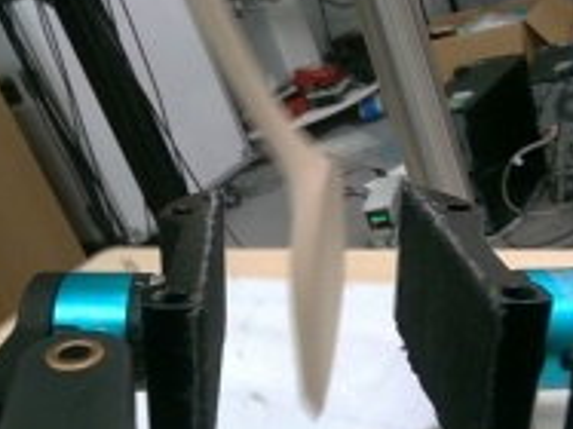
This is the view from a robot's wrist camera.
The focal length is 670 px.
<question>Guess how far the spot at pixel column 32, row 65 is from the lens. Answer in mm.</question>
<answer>It's 1408mm away.</answer>
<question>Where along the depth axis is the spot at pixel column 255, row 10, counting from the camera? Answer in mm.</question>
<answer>2949mm from the camera.</answer>
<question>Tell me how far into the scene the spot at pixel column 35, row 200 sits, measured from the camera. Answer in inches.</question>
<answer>Roughly 81.5in from the viewpoint.</answer>
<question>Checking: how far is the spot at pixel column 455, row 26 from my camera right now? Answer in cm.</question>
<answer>It's roughly 273.9cm from the lens.</answer>
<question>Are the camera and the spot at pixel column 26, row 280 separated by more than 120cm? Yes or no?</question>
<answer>yes</answer>
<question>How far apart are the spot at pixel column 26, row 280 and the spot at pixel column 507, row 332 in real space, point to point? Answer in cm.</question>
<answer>Roughly 213.2cm.</answer>
